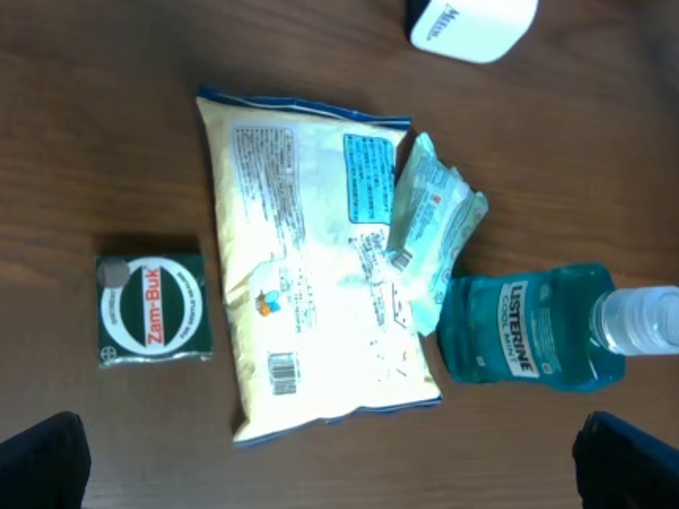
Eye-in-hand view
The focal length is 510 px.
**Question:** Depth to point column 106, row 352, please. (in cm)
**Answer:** 27.8

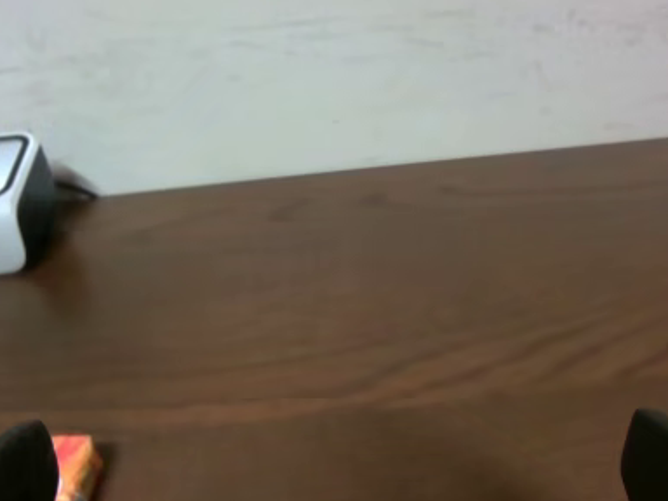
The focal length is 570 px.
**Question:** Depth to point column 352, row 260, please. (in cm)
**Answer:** 45.7

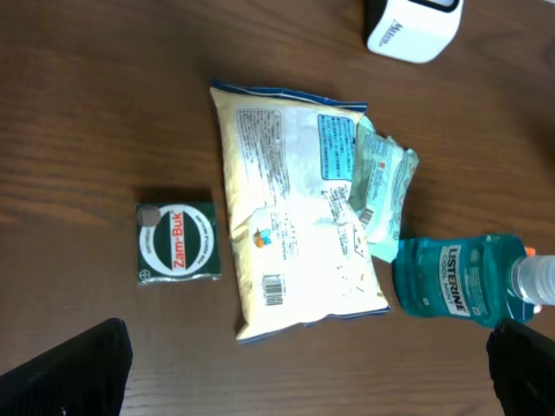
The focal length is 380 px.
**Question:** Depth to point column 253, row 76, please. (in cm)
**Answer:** 36.6

